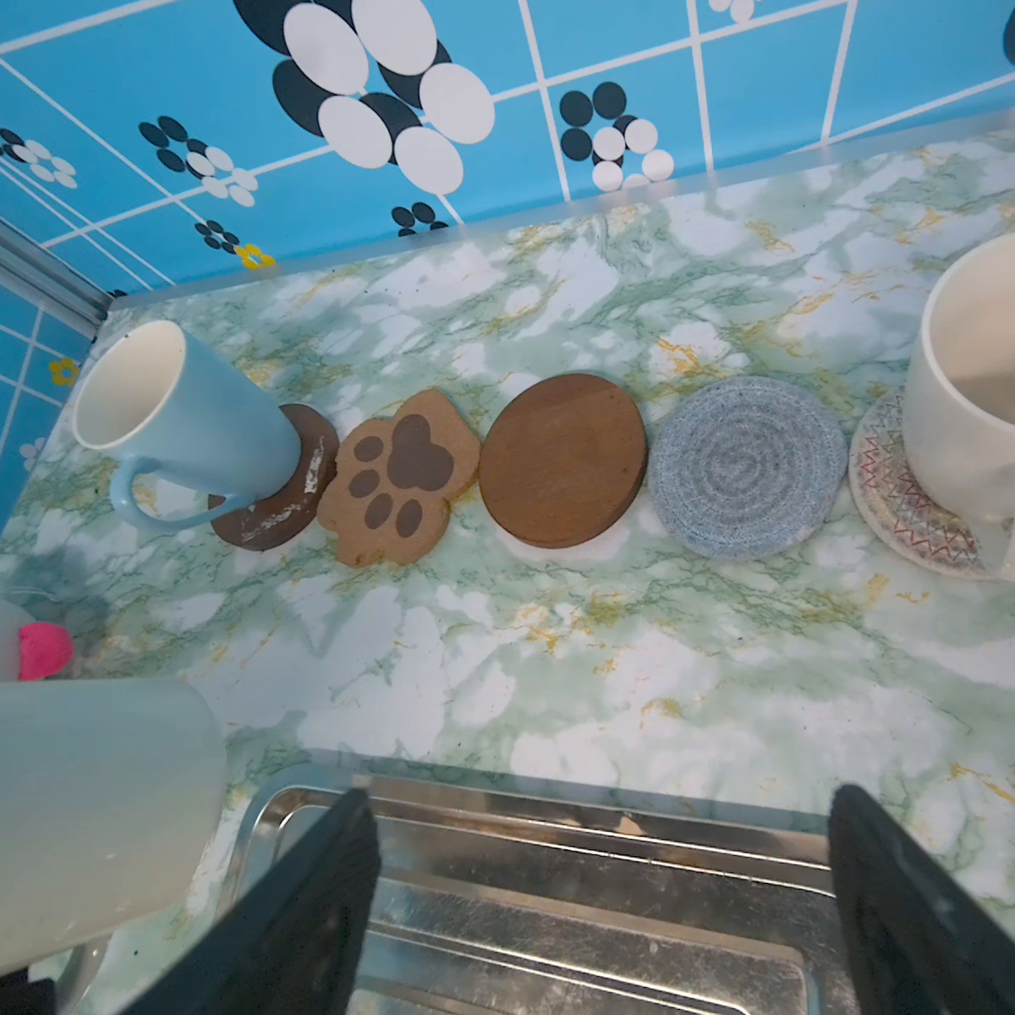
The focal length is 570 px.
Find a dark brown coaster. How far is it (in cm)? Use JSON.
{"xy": [563, 452], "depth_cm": 35.5}
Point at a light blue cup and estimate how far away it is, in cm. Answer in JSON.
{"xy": [174, 414], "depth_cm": 33.1}
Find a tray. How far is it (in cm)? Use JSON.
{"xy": [540, 903], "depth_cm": 27.1}
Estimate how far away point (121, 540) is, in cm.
47.8
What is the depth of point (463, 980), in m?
0.269
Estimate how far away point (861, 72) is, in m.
0.386
